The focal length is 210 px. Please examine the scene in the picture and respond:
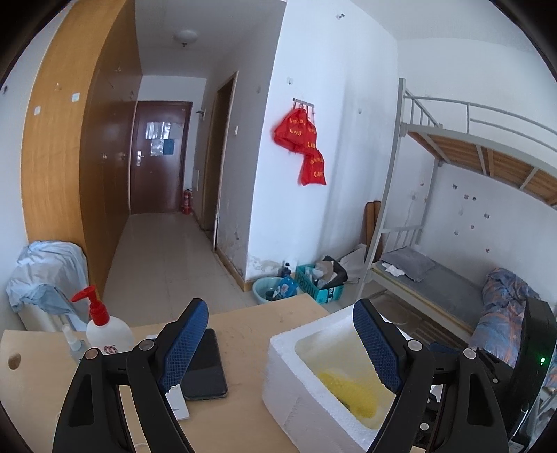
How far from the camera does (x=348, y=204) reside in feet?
6.799

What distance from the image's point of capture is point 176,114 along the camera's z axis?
9.580ft

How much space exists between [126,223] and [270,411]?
351.8cm

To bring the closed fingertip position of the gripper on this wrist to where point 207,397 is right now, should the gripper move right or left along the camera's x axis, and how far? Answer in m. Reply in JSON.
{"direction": "left", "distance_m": 0.115}

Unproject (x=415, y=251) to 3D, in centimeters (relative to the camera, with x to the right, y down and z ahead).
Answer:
(123.2, 7.9, 166.5)

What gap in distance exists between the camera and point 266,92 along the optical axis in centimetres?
124.8

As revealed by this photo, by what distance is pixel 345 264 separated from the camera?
2042mm

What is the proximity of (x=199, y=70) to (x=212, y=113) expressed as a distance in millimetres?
1127

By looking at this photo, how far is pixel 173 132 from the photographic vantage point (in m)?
3.043

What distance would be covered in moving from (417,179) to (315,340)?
7.555ft

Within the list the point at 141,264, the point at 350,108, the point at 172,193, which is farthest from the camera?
the point at 172,193

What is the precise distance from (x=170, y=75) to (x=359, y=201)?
3711mm

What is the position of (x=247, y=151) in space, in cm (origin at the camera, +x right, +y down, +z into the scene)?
(-25.4, -71.4, 155.4)

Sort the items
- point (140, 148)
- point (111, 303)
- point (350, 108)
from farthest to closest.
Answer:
point (140, 148) → point (350, 108) → point (111, 303)

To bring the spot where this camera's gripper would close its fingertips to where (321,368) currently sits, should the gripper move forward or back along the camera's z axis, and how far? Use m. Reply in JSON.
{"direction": "forward", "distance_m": 0.151}

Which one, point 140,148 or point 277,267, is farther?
point 140,148

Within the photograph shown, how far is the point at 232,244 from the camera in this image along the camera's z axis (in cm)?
196.3

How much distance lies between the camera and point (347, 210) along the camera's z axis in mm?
2102

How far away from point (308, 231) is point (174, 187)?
2.793m

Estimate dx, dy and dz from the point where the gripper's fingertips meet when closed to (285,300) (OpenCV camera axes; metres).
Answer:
(0.016, 0.122, 0.437)

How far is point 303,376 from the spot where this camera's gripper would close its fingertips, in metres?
0.115

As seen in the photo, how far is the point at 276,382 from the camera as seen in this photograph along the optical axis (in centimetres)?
22.3

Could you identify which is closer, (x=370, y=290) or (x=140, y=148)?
(x=370, y=290)

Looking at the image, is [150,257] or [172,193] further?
[172,193]

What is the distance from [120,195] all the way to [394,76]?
3860 mm

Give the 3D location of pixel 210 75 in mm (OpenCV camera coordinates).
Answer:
(-1162, -2797, 2638)

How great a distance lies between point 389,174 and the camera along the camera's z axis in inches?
48.97
